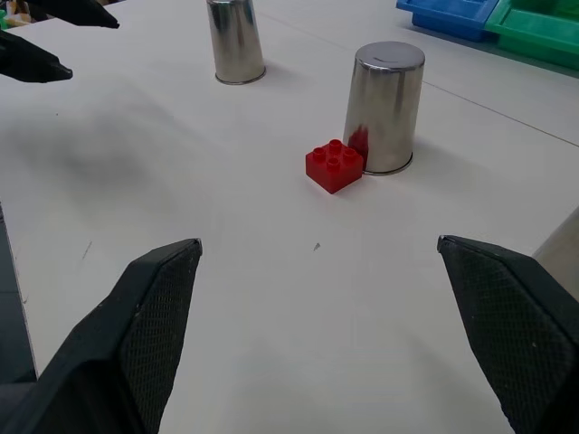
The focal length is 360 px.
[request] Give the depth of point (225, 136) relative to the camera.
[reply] I'd say 13in.
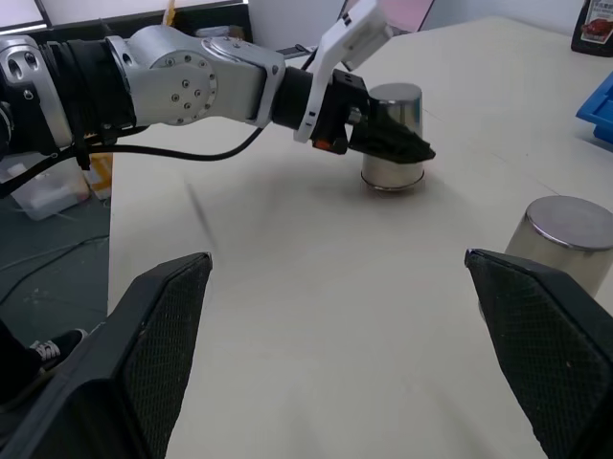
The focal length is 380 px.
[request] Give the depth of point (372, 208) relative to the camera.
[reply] I'd say 14in.
